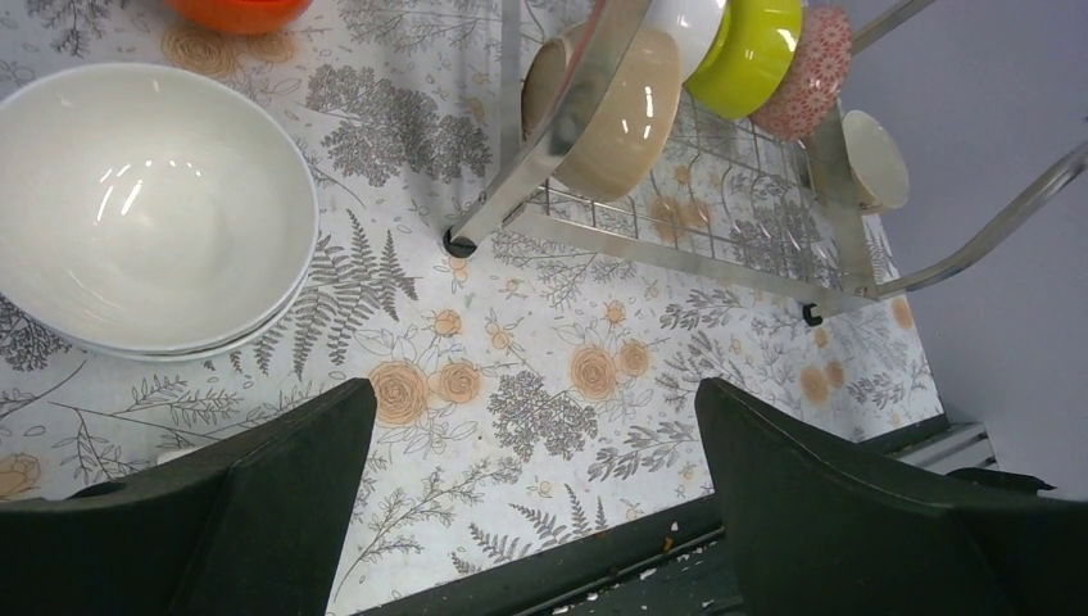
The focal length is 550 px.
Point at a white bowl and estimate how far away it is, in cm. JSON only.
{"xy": [161, 191], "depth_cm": 25.5}
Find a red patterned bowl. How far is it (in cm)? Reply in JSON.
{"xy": [802, 102], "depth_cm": 46.1}
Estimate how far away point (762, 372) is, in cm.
50.2
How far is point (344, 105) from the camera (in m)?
0.365
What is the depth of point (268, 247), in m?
0.255
